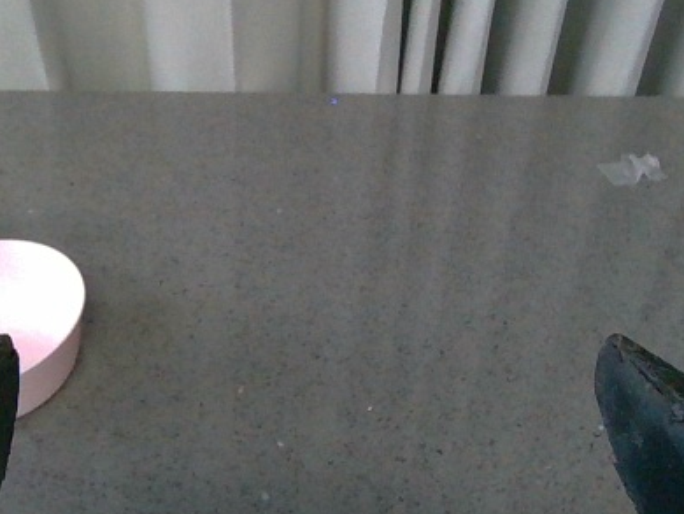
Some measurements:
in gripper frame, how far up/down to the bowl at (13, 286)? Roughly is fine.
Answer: It's 198 mm down.
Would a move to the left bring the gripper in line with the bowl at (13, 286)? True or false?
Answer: True
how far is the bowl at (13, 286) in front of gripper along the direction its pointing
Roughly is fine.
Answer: Still 275 mm.
